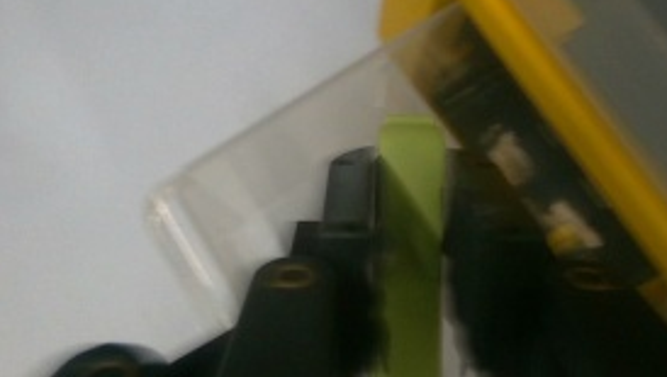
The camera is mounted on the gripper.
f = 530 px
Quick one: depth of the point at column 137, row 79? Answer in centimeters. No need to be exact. Seen from the camera, the point at column 137, row 79 lies at a depth of 25 cm.
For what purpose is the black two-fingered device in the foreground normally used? It is normally used to grasp and hold objects.
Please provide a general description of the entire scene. A black gripper holds a light green strip in front of a yellow organizer from which a clear drawer extends. Some small, indistinct items are visible in the dark area beside the yellow edge. The background is a plain, pale surface, and the image is somewhat blurred.
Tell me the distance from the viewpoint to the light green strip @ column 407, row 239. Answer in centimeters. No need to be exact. Along the camera's viewing axis, the light green strip @ column 407, row 239 is 9 cm out.
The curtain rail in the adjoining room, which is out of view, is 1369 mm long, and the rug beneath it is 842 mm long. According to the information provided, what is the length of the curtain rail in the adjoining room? 1369 mm
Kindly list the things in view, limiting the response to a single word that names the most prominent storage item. Organizer
